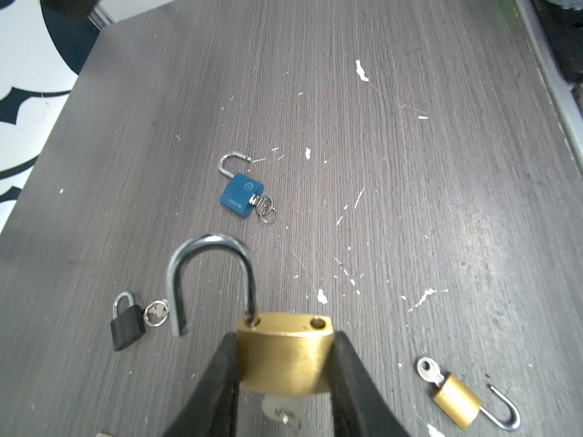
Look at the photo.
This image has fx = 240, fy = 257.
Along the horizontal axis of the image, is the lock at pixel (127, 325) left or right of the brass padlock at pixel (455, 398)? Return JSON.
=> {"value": "left"}
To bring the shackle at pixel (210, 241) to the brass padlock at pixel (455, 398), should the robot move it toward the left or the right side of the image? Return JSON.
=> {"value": "right"}
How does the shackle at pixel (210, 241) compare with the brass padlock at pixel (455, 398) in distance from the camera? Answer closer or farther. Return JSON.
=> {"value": "closer"}
